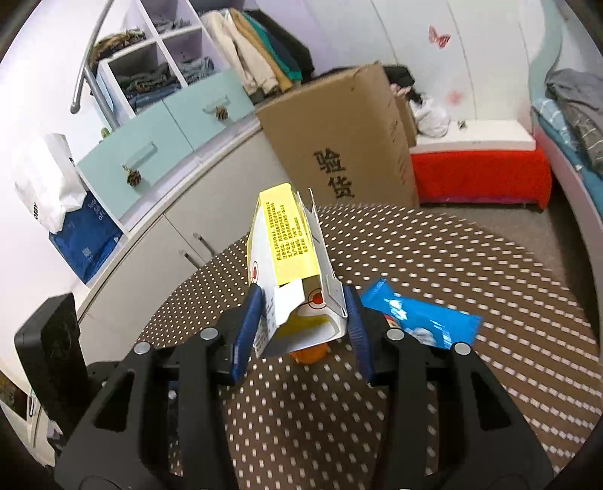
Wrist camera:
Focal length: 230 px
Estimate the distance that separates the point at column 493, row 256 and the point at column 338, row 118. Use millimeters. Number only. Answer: 648
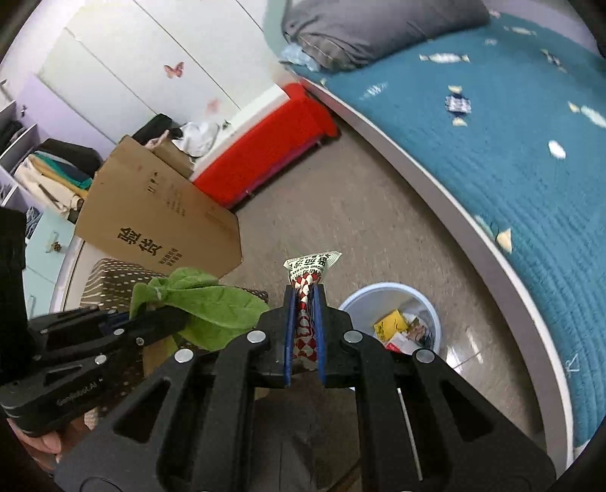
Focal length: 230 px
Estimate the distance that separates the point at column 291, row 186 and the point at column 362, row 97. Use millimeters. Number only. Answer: 721
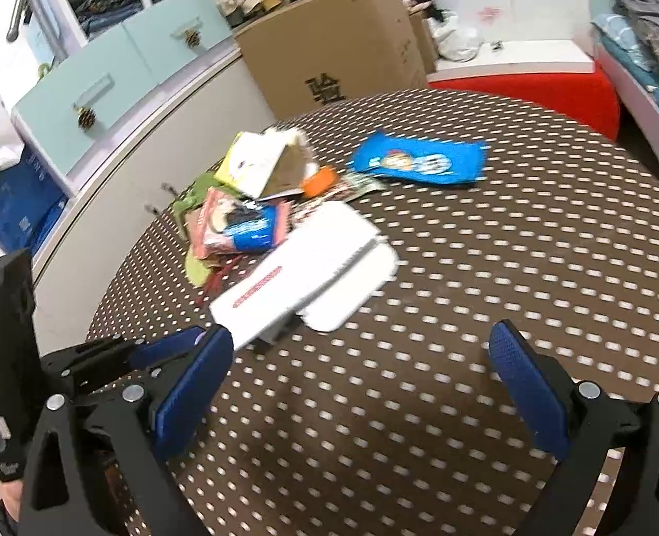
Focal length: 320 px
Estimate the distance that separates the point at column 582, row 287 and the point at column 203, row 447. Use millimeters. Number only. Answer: 235
